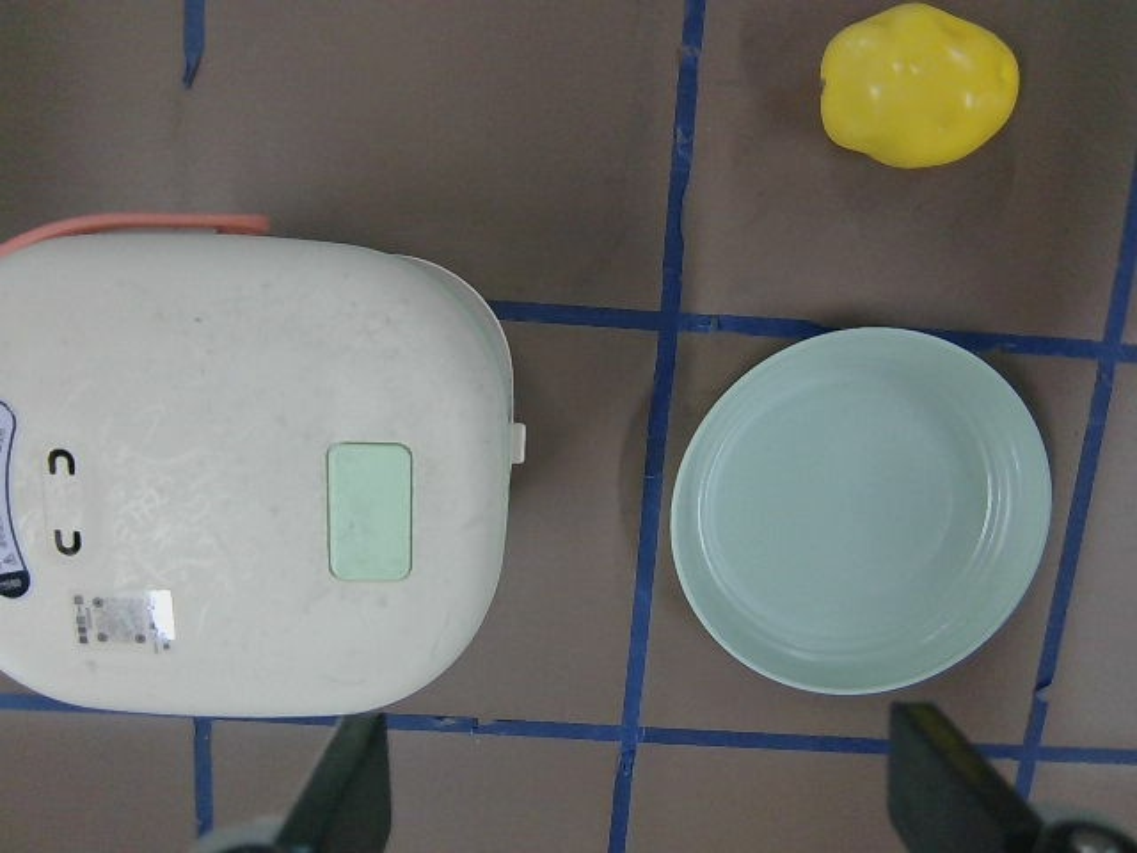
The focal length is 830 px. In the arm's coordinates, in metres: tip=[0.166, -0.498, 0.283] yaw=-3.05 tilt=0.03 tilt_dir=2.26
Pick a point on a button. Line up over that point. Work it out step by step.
Button: at (368, 475)
Going straight down, the gripper lands at: (586, 459)
Error right in the image ~ -0.072 m
Error up in the image ~ 0.031 m
Image right, in the arm's axes = (cos(yaw), sin(yaw)) = (cos(-3.05), sin(-3.05)) = (-0.996, -0.091)
Image up, in the arm's axes = (-sin(yaw), cos(yaw)) = (0.091, -0.996)
Move = error right * image right + error up * image up = -0.072 * (-0.996, -0.091) + 0.031 * (0.091, -0.996) = (0.075, -0.024) m
Target = tip + move = (0.166, -0.498) + (0.075, -0.024) = (0.241, -0.522) m
Length of the move = sqrt(0.075**2 + (-0.024)**2) = 0.079 m
Already lined up (within 0.02 m)? 0.079 >= 0.02, so no
